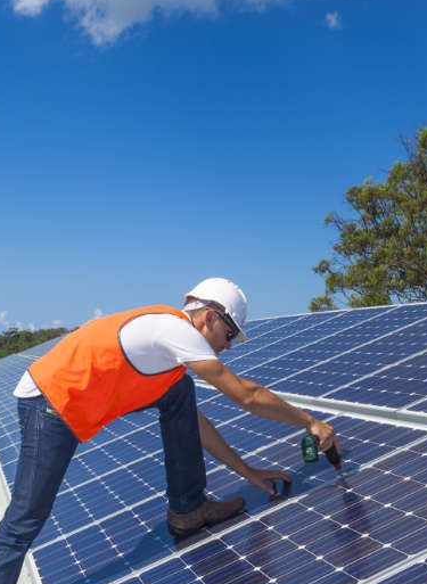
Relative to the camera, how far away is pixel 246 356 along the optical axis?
514 inches

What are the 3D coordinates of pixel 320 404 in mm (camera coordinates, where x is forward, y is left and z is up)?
(7452, -1208, -1273)

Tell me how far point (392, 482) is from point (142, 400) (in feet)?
6.24

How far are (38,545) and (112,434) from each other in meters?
3.60

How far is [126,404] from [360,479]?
1.85 meters

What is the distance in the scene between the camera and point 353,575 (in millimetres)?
3758

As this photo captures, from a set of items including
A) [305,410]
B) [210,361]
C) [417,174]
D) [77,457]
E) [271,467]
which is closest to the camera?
[210,361]

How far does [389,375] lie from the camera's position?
777cm

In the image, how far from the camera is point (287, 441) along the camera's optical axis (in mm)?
6505

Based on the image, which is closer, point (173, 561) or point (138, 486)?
point (173, 561)

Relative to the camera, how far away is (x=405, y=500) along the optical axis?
174 inches

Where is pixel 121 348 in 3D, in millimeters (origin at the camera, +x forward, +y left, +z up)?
(4486, 623, -386)

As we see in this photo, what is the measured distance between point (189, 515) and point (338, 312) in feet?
34.9

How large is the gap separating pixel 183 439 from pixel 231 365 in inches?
286

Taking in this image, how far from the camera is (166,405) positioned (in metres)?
5.06

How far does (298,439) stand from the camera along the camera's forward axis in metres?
6.45

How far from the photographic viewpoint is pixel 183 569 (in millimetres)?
4631

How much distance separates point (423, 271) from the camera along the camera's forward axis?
3992 cm

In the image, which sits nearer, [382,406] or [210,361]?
[210,361]

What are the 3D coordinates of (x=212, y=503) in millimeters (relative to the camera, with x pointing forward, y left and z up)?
(5150, 9, -1663)

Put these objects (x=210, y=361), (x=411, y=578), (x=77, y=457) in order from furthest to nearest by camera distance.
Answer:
(x=77, y=457)
(x=210, y=361)
(x=411, y=578)

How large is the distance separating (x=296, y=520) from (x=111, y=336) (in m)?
1.87

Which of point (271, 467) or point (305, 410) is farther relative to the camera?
point (305, 410)
